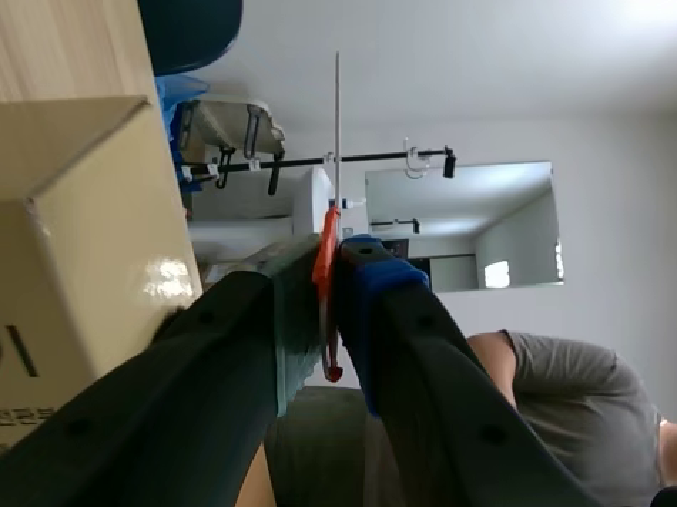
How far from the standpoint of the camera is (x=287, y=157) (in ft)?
8.498

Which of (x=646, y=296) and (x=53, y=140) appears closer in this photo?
(x=53, y=140)

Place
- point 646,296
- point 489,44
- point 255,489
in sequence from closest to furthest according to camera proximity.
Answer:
point 255,489, point 489,44, point 646,296

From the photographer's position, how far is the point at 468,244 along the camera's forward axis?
318.0 cm

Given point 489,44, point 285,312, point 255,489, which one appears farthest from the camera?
point 489,44

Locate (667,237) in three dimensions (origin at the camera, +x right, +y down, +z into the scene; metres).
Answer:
(1.517, -0.074, 2.436)

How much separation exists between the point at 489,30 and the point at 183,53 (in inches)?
58.93

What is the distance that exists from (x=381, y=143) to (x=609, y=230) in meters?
1.138

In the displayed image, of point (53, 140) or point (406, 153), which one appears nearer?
point (53, 140)

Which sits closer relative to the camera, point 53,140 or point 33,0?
point 53,140

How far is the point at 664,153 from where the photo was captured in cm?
246.8

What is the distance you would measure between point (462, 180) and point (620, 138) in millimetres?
766

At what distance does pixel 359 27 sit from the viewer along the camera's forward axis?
176.3 centimetres

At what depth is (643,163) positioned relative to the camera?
2.477 m

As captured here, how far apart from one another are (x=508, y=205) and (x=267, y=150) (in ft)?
4.696

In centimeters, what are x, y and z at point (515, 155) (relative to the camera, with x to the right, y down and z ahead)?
(83.4, -46.1, 256.1)

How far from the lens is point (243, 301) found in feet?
0.307

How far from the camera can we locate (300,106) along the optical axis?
7.662ft

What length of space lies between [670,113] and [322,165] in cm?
166.3

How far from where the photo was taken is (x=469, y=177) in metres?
2.685

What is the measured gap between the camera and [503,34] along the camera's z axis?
1.810m

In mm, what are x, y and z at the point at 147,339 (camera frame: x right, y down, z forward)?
(-72, 33, 218)

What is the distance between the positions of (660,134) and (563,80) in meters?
0.702
